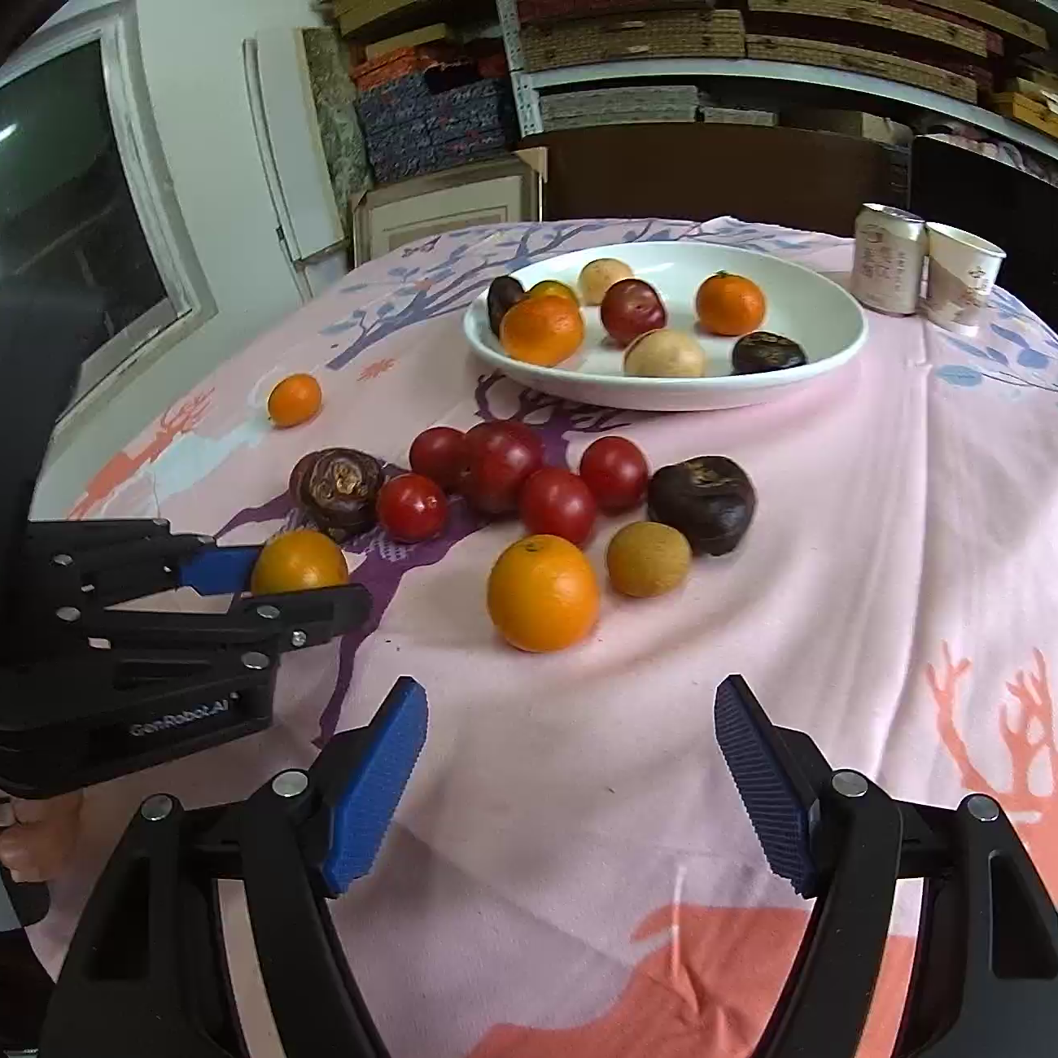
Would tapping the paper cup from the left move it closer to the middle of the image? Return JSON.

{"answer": "no"}

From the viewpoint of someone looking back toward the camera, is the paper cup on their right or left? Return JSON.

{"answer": "left"}

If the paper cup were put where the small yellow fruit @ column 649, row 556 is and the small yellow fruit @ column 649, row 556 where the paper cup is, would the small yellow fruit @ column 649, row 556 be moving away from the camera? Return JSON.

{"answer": "yes"}

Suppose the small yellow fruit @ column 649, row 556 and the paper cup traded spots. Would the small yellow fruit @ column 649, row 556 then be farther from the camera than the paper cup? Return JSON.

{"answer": "yes"}

